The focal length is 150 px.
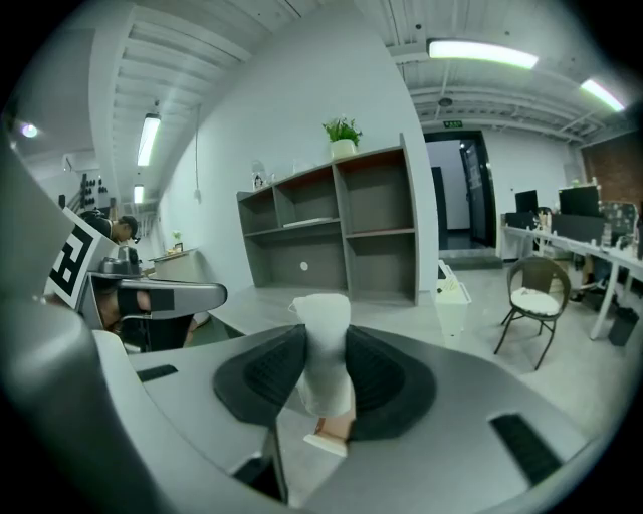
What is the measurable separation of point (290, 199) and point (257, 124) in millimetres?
601

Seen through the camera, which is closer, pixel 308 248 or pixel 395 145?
pixel 395 145

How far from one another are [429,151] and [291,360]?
4315mm

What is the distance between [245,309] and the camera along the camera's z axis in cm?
61.9

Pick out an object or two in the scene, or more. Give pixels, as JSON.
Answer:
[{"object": "chair", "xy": [532, 301]}]

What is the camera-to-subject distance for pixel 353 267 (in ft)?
2.00

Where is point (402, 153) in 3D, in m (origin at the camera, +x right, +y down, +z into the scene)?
(0.262, -0.331, 0.412)

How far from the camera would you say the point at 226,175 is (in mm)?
986

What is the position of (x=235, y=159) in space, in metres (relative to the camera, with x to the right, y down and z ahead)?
(-0.627, -0.683, 0.903)

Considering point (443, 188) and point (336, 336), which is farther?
point (443, 188)

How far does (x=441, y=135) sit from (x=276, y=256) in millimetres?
3646

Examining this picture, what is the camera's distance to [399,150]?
39.9 centimetres

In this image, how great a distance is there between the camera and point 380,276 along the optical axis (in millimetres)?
629

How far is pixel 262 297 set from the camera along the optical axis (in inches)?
28.97

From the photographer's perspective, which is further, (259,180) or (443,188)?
(443,188)

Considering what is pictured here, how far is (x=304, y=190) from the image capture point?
705 millimetres

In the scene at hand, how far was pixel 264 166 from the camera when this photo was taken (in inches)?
31.11

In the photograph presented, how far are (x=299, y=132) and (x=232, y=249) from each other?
98.4cm
